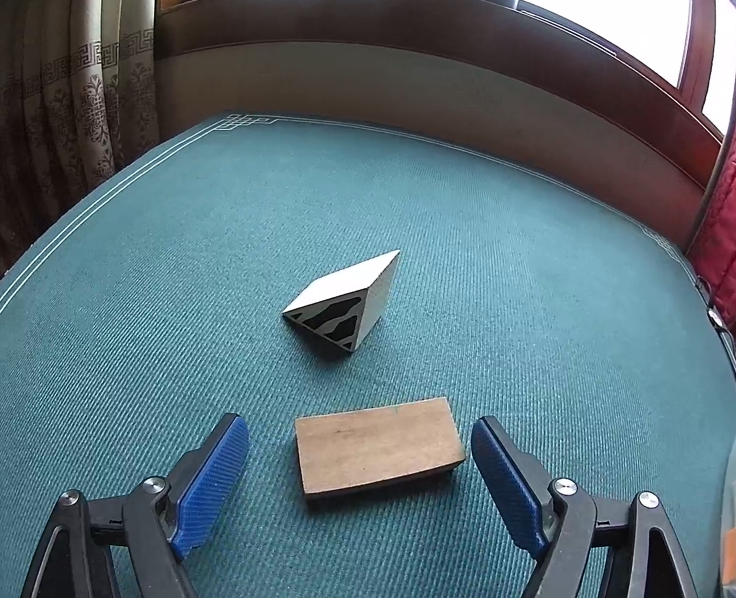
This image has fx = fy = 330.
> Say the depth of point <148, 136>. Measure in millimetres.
481
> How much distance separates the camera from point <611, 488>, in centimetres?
10.8
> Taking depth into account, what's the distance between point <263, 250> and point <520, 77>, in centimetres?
44.2
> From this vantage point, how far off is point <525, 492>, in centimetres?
6.8
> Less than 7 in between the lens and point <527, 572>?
yes
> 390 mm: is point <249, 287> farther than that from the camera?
no
